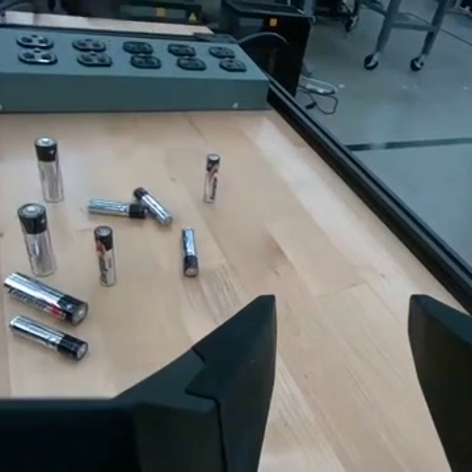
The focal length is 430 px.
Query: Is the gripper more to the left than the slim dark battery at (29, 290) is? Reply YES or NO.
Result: NO
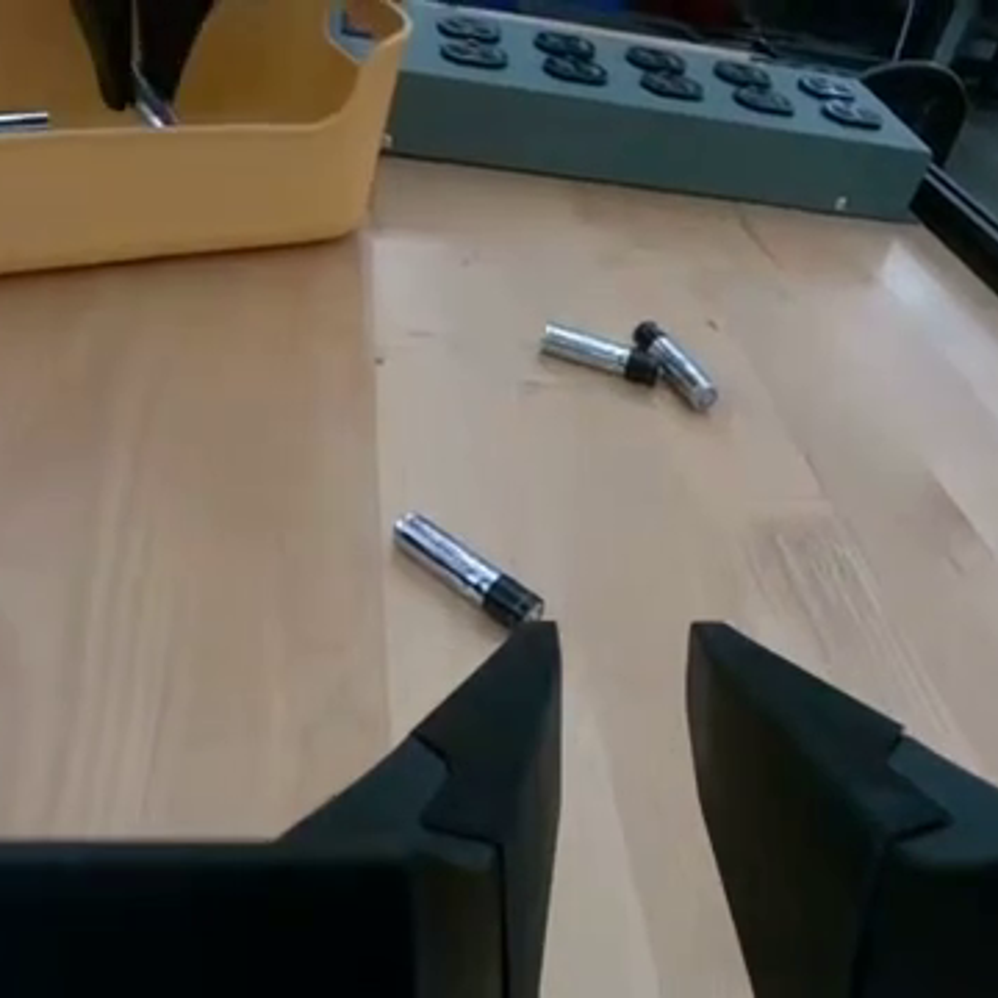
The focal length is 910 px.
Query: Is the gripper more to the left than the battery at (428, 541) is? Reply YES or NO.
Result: NO
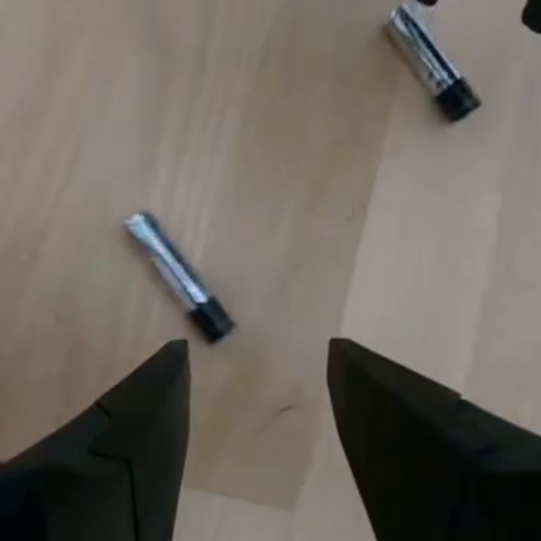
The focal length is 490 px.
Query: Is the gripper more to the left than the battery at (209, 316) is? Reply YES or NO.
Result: NO
